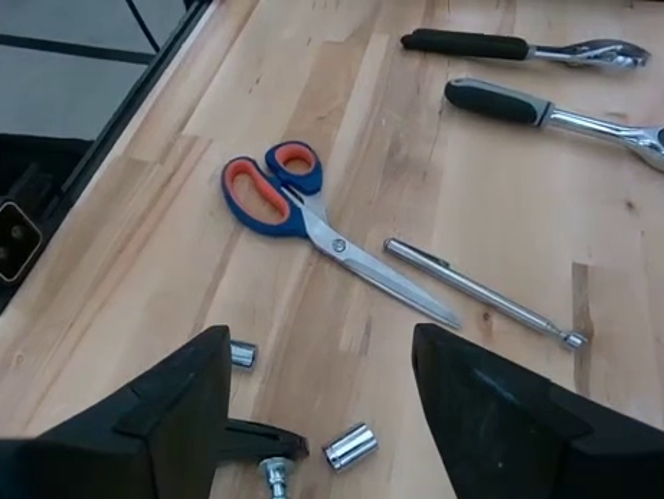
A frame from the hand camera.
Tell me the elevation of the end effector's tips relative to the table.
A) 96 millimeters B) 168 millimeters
B)

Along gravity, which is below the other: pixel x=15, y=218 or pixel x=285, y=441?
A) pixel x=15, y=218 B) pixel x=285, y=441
B)

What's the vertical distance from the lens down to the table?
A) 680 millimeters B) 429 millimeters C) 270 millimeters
C)

